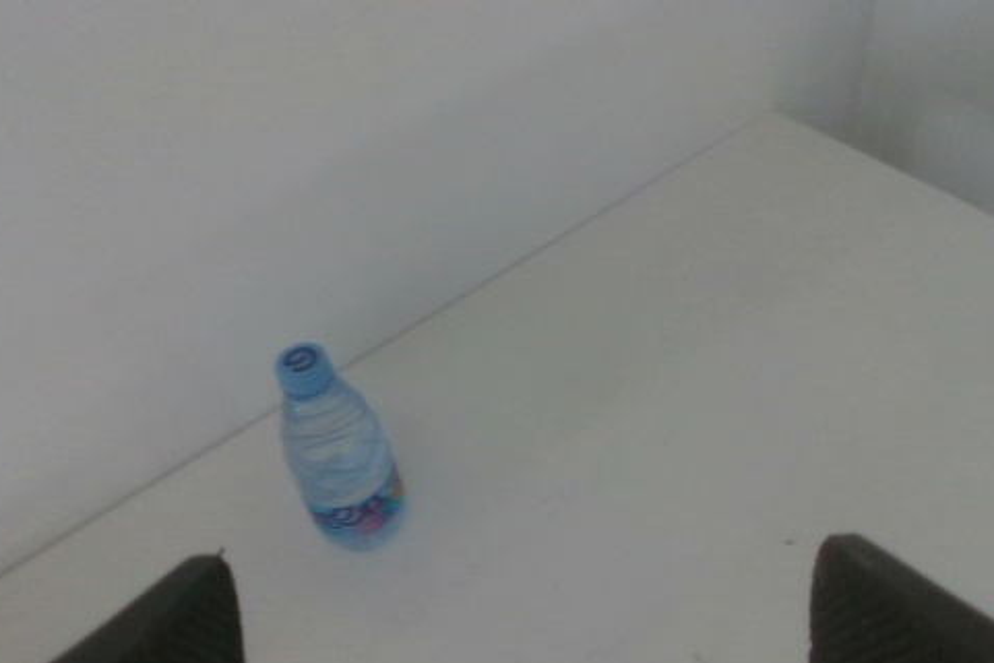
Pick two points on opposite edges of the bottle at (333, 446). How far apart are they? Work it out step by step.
Physical size ≈ 6.0 cm
Edges: (289, 464), (381, 427)
Apparent size = sqrt((381 - 289)^2 + (464 - 427)^2) = 99 px
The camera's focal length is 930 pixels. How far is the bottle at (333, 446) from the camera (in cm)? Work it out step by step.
Depth = focal length * physical size / apparent size = 930 * 6.0 / 99 = 56.4 cm
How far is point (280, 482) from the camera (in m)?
0.697
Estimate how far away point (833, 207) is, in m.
0.811
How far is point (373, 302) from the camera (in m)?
0.747
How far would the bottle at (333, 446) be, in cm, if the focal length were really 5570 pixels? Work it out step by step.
Depth = focal length * physical size / apparent size = 5570 * 6.0 / 99 = 337.6 cm
